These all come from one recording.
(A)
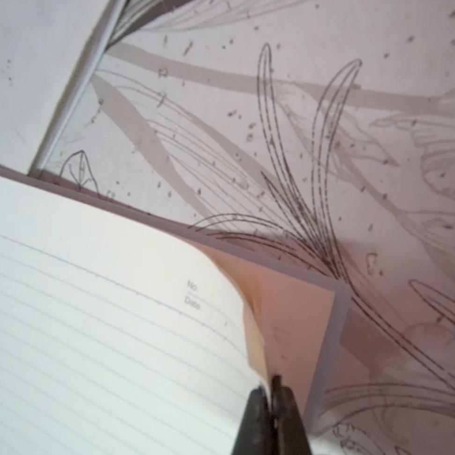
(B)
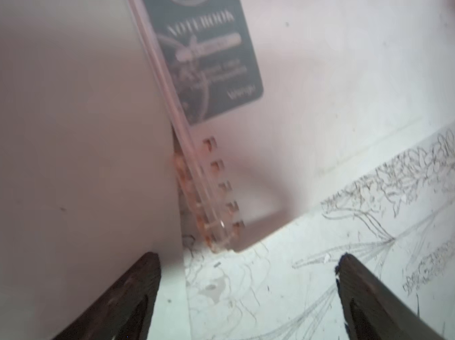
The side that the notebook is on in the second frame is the right.
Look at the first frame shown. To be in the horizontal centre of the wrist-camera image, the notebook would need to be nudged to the right.
